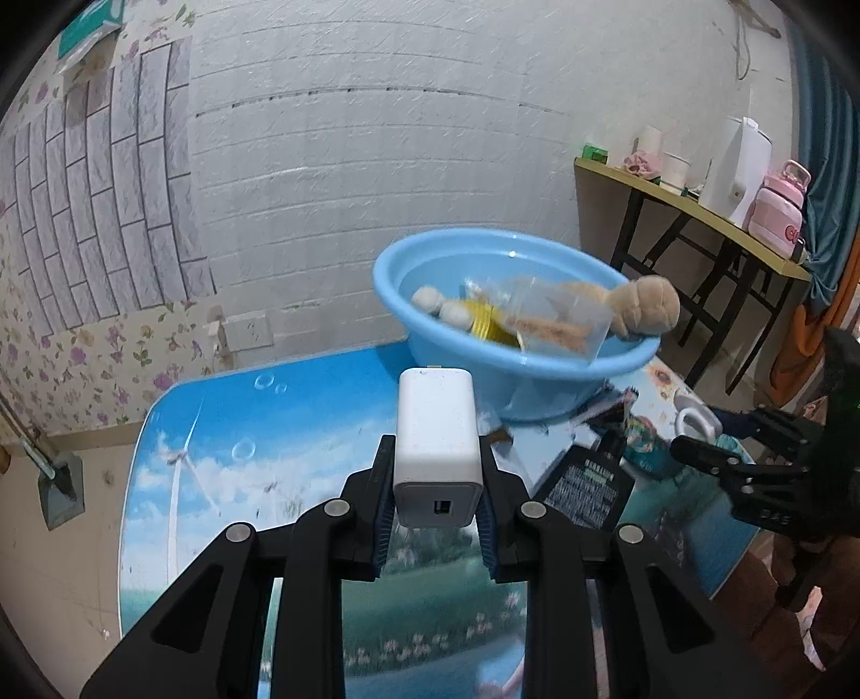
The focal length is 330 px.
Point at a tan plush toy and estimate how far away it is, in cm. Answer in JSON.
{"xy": [645, 307], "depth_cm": 19.5}
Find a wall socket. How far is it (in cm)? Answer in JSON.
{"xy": [253, 331], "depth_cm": 70.6}
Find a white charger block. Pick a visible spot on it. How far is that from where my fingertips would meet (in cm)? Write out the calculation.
Where the fingertips would meet: pixel (431, 445), depth ~ 13.1 cm
White charger block: pixel (437, 430), depth ~ 9.7 cm
Forward = object depth - fingertip depth = 9.7 - 13.1 = -3.4 cm
Right of the fingertips ~ 0.2 cm
Down from the fingertips ~ -1.3 cm
Distance = sqrt(forward**2 + right**2 + down**2) = sqrt((-3.4)**2 + 0.2**2 + (-1.3)**2) = 3.6 cm
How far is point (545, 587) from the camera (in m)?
0.05
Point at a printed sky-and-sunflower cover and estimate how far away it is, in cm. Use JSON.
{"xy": [226, 425], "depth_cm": 23.9}
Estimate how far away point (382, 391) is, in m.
0.28
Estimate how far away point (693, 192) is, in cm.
57.7
